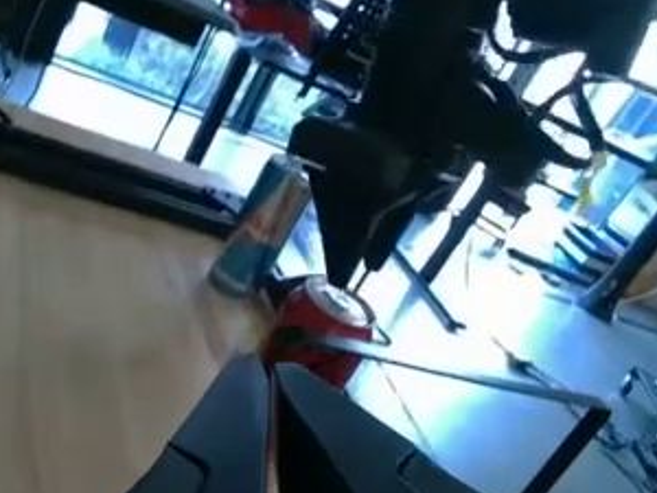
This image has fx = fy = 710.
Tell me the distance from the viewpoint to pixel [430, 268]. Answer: The camera's distance to pixel [430, 268] comes out to 3.77 metres.
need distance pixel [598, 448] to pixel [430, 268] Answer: Straight-line distance, pixel [598, 448] to pixel [430, 268]: 1.15 metres.
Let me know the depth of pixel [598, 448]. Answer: From the viewpoint of this photo, pixel [598, 448] is 3.08 metres away.
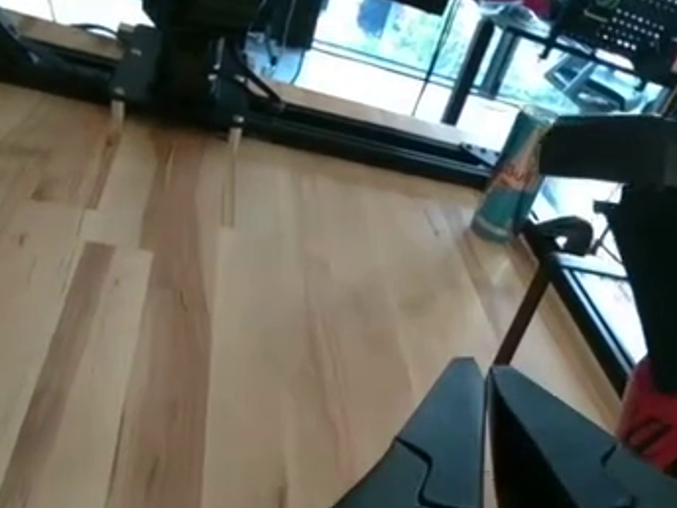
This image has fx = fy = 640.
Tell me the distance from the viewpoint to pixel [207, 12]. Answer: The camera's distance to pixel [207, 12] comes out to 0.60 metres.
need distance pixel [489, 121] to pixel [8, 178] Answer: Straight-line distance, pixel [489, 121] to pixel [8, 178]: 3.31 metres.
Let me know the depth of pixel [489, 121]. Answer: From the viewpoint of this photo, pixel [489, 121] is 3.56 metres away.
